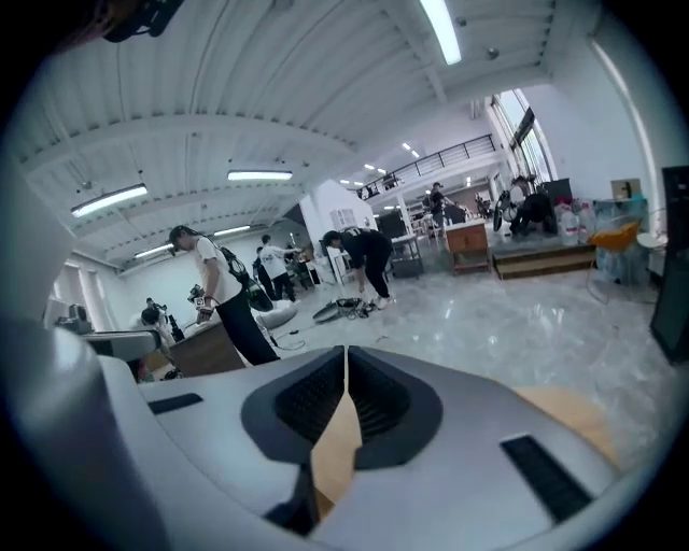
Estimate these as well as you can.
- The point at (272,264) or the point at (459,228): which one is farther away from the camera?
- The point at (272,264).
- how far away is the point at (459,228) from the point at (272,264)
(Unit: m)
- 3.54 m.
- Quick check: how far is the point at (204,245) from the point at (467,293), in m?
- 2.86 m.
